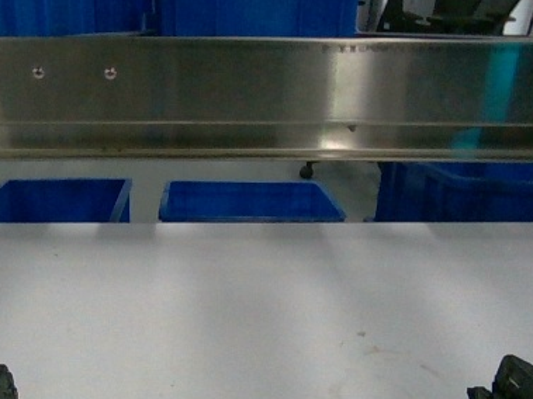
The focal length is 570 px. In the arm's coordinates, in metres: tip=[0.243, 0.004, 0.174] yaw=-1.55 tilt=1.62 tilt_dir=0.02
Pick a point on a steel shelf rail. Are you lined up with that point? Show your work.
Steel shelf rail: pixel (113, 96)
Spot straight below the gripper: below the image
Gap right in the image ≈ -0.081 m
Gap up in the image ≈ 0.386 m
Image right, in the arm's axes = (cos(yaw), sin(yaw)) = (cos(-1.55), sin(-1.55)) = (0.021, -1.000)
Image up, in the arm's axes = (-sin(yaw), cos(yaw)) = (1.000, 0.021)
Move = gap right × image right + gap up × image up = -0.081 × (0.021, -1.000) + 0.386 × (1.000, 0.021) = (0.384, 0.089) m
Target = tip + move = (0.243, 0.004) + (0.384, 0.089) = (0.627, 0.093) m
Distance to move = √(0.384² + 0.089²) = 0.394 m
Lined up (within 0.02 m)? 0.394 ≥ 0.02, so no
